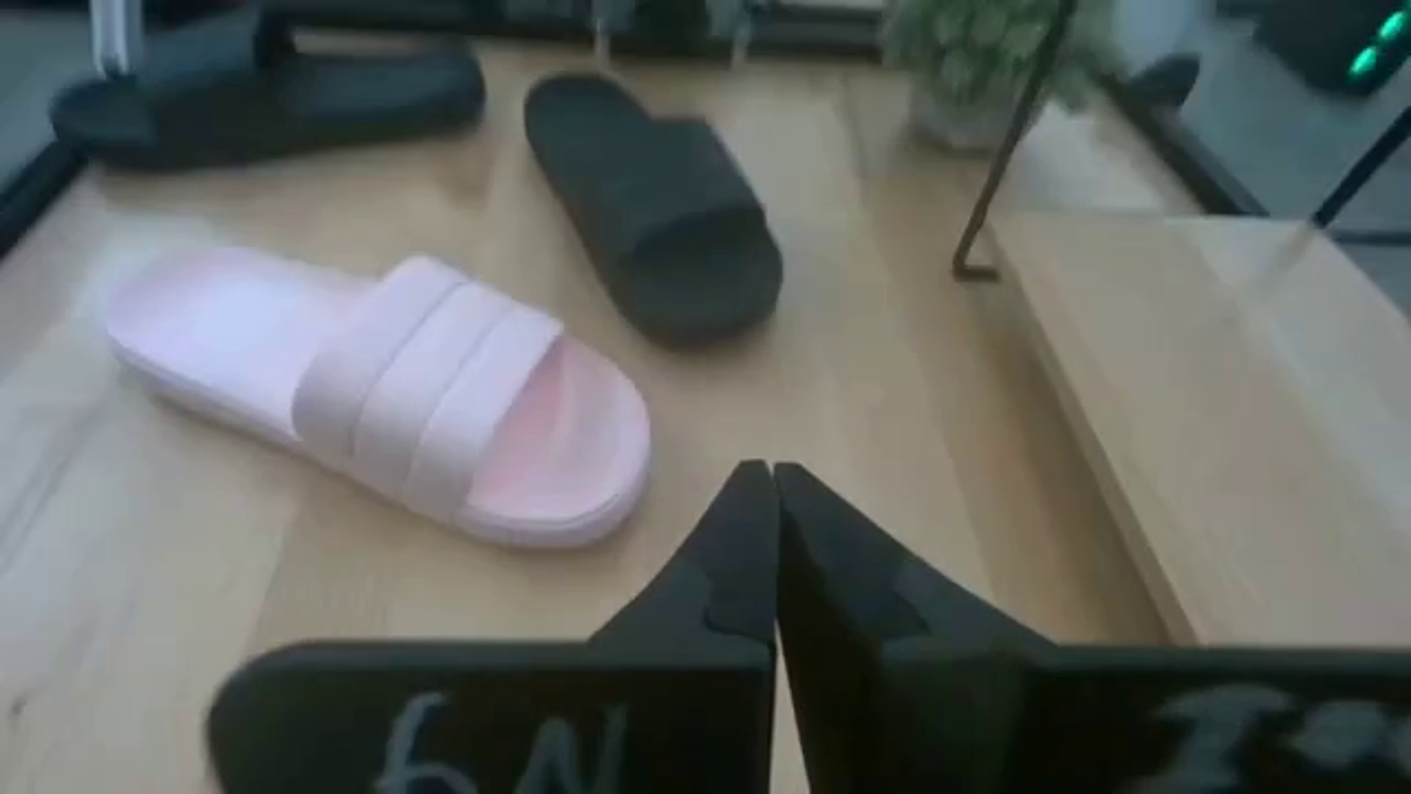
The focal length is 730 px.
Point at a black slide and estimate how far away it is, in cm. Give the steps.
Pixel: (644, 175)
Endpoints: (582, 239), (731, 158)
Size in pixels = √((731 - 582)² + (239 - 158)²) = 170 px
Real size ≈ 8.8 cm
Distance from the camera = focal length · real size / size in pixels = 730 · 8.8 / 170 = 37.8 cm
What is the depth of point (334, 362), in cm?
25.7
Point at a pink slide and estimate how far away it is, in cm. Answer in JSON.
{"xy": [404, 373], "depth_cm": 26.2}
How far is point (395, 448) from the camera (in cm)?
25.8
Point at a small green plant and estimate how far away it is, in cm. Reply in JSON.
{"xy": [966, 43], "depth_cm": 41.9}
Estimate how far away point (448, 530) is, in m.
0.287
